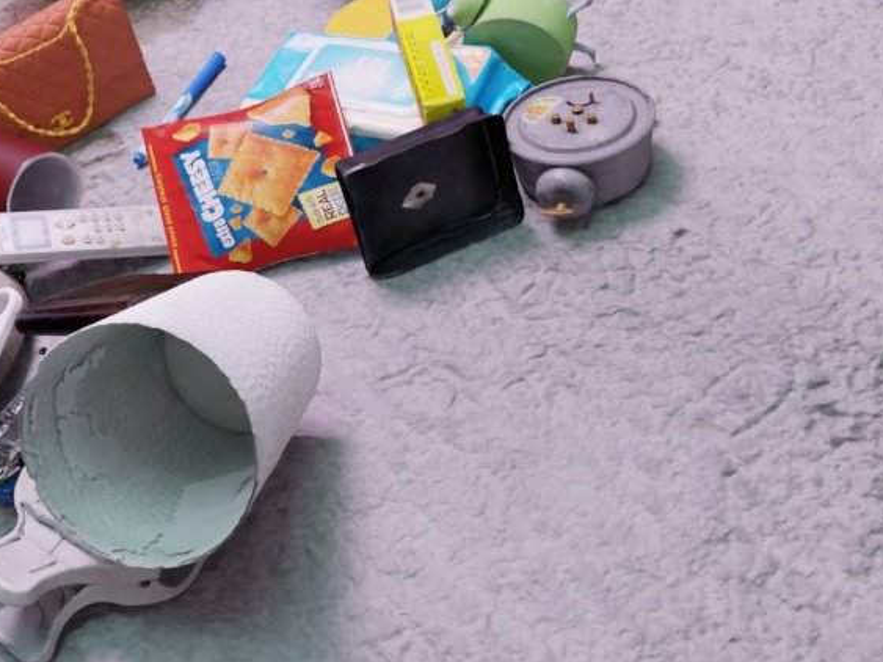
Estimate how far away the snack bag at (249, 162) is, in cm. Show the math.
Edges: (155, 197), (353, 151)
Real size parallel to the image plane ~ 14.3 cm
Size in the image = sqrt((353 - 155)**2 + (197 - 151)**2) = 203 px
Focal length ~ 1440 px
Distance = focal length * real size / size in the image = 1440 * 14.3 / 203 = 101.4 cm
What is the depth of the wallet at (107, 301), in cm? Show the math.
Edges: (21, 333), (200, 274)
Real size parallel to the image plane ~ 12.4 cm
Size in the image = sqrt((200 - 21)**2 + (333 - 274)**2) = 188 px
Distance = focal length * real size / size in the image = 1440 * 12.4 / 188 = 95.0 cm
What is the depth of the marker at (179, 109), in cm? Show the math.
Edges: (223, 54), (135, 166)
Real size parallel to the image plane ~ 11.7 cm
Size in the image = sqrt((223 - 135)**2 + (166 - 54)**2) = 142 px
Distance = focal length * real size / size in the image = 1440 * 11.7 / 142 = 118.6 cm
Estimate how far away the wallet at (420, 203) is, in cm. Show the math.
Edges: (351, 222), (511, 159)
Real size parallel to the image plane ~ 11.4 cm
Size in the image = sqrt((511 - 351)**2 + (222 - 159)**2) = 172 px
Distance = focal length * real size / size in the image = 1440 * 11.4 / 172 = 95.4 cm
